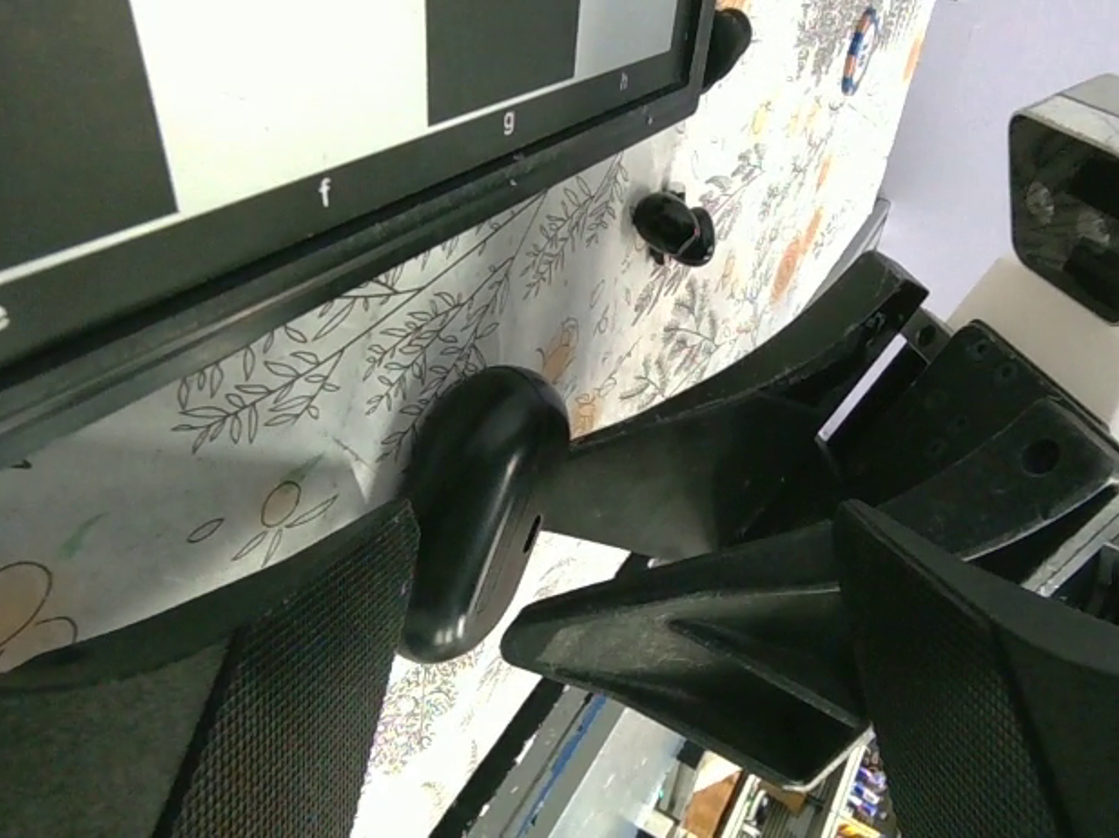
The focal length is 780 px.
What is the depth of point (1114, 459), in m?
0.140
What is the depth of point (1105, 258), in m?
0.165
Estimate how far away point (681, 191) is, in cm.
22.9
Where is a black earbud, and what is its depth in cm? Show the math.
Position in the image: (675, 225)
Edges: (674, 193), (674, 258)
Size in pixels = 258 - 193 = 65 px
Actual size: about 1.8 cm
Depth = focal length * actual size / size in pixels = 780 * 1.8 / 65 = 21.6 cm
